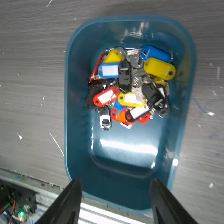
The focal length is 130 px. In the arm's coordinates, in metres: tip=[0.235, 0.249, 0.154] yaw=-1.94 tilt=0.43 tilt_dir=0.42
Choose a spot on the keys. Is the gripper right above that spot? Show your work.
Keys: at (128, 85)
Spot straight below the gripper: (143, 129)
Gap right in the image ≈ -0.026 m
Gap up in the image ≈ 0.072 m
Image right, in the arm's axes = (cos(yaw), sin(yaw)) = (cos(-1.94), sin(-1.94)) = (-0.361, -0.933)
Image up, in the arm's axes = (-sin(yaw), cos(yaw)) = (0.933, -0.361)
Move = gap right × image right + gap up × image up = -0.026 × (-0.361, -0.933) + 0.072 × (0.933, -0.361) = (0.077, -0.002) m
New position = tip + move = (0.235, 0.249) + (0.077, -0.002) = (0.312, 0.247) m
Length of the move = √(0.077² + (-0.002)²) = 0.077 m
Lined up (within 0.02 m)? 0.077 ≥ 0.02, so no
